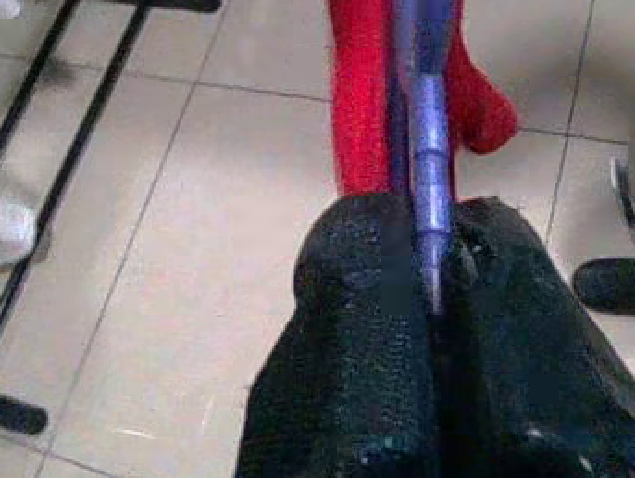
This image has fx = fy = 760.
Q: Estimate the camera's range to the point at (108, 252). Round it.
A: 104 centimeters
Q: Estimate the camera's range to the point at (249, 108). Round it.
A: 108 centimeters
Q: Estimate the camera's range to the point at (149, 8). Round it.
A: 119 centimeters
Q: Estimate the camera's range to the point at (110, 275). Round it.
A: 103 centimeters
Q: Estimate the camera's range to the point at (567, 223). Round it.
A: 89 centimeters
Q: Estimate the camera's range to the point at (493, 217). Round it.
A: 8 centimeters
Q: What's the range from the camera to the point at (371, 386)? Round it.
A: 6 centimeters
